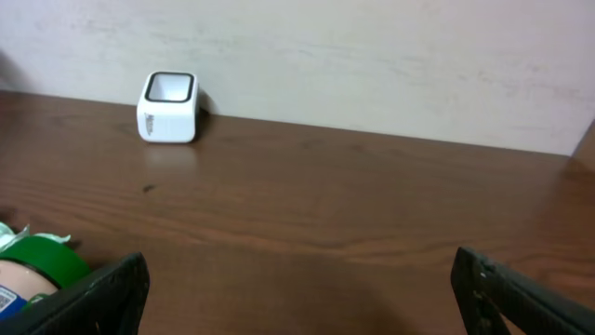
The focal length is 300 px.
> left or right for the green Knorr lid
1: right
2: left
2: left
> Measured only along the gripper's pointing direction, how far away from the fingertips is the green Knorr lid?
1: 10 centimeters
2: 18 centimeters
1: 10 centimeters
